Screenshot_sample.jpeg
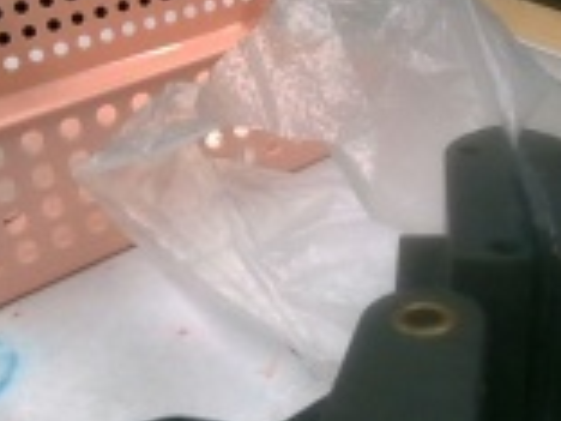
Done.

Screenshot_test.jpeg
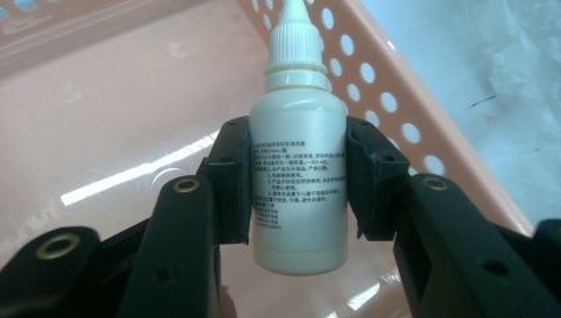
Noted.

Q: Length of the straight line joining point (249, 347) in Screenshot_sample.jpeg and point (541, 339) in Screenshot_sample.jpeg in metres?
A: Roughly 0.237 m.
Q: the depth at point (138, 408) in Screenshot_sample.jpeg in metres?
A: Maybe 0.296 m.
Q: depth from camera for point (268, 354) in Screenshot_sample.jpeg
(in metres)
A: 0.306 m from the camera.
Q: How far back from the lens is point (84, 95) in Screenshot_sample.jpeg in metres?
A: I'd say 0.327 m.
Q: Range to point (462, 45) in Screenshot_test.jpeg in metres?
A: It's about 0.205 m away.
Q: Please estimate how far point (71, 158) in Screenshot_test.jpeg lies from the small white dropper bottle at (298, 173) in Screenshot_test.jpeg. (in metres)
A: roughly 0.154 m
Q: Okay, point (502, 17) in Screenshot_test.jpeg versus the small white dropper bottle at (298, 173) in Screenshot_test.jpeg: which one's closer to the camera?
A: I'd say the small white dropper bottle at (298, 173) in Screenshot_test.jpeg.
